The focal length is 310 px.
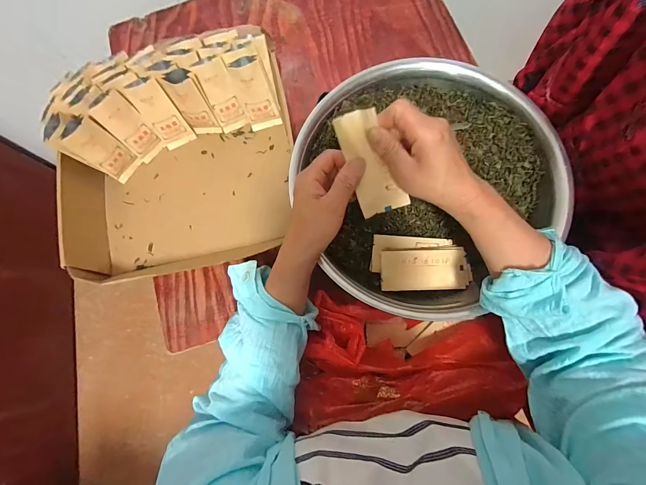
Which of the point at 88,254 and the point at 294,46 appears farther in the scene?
the point at 294,46

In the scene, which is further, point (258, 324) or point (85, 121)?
point (85, 121)

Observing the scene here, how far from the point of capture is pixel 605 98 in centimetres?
33.2

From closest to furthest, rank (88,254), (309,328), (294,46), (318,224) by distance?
(318,224) < (309,328) < (88,254) < (294,46)

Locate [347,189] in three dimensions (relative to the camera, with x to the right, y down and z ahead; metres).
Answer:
(0.025, -0.054, 0.320)

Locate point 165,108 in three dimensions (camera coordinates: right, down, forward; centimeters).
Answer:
(-23.9, -20.3, 47.5)

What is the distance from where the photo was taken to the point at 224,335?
1.186 ft

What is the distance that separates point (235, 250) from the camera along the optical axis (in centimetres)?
47.6

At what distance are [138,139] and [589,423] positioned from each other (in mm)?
640

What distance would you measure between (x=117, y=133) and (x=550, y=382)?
0.630m

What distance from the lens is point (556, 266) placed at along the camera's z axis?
11.59 inches

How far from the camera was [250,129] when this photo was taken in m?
0.528

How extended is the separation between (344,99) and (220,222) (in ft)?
0.862

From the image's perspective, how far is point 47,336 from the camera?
885 millimetres

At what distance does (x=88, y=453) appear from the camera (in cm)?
88.1

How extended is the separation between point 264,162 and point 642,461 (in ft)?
1.706

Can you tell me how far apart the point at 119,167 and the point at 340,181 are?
389 millimetres

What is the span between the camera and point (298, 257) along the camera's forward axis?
12.77 inches

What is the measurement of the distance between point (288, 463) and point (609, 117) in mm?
475

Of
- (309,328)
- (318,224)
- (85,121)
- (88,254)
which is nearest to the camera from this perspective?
(318,224)

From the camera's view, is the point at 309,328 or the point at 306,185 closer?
the point at 306,185

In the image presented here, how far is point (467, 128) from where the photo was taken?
414 mm

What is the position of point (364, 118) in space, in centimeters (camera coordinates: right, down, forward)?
(4.1, -12.4, 31.2)
